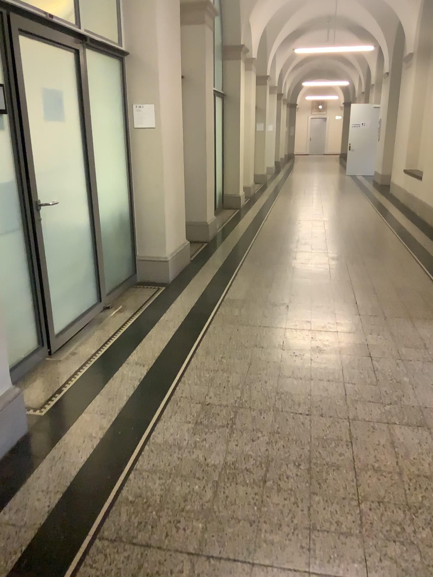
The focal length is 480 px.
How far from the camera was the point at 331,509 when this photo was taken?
1.98 meters

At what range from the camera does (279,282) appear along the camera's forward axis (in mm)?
4930

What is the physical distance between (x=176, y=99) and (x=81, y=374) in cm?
283

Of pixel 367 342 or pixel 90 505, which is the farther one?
pixel 367 342

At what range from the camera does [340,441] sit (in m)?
2.40

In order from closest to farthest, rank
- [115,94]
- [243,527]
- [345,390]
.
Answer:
[243,527] → [345,390] → [115,94]

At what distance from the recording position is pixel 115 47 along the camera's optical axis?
13.9 ft

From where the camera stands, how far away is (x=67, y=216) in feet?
11.7

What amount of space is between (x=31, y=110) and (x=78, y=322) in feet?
5.23

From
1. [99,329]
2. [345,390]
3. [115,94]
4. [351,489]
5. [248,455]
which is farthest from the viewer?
[115,94]

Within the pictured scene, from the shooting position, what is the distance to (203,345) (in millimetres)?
3539

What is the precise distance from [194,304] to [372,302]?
1626mm

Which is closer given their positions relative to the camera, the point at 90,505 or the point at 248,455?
the point at 90,505

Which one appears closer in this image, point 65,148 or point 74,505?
point 74,505

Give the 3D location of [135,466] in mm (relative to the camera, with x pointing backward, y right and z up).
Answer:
(-2240, -374, -860)

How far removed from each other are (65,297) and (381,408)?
229 centimetres

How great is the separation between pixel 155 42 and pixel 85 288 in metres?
2.31

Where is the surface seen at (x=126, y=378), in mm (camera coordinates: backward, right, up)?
(-3045, -566, -612)

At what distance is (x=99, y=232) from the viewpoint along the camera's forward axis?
4.12m

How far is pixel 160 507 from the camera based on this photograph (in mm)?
1992

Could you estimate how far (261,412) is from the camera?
267 centimetres

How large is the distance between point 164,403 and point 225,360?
66 cm

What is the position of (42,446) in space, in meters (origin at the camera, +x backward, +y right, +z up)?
(-2.38, -0.85, -0.81)
